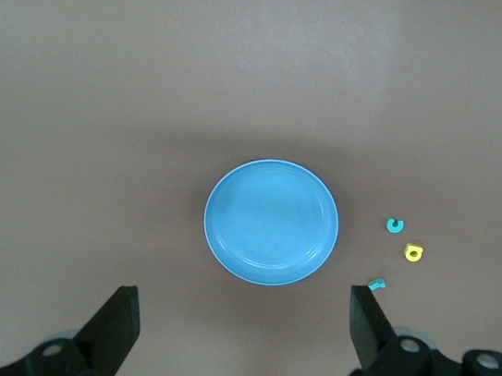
> Compute the distance along the gripper's forward axis from the finger tips to the blue plate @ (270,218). In centimetres, please.
38 cm
> The blue plate on the left side of the tool?
no
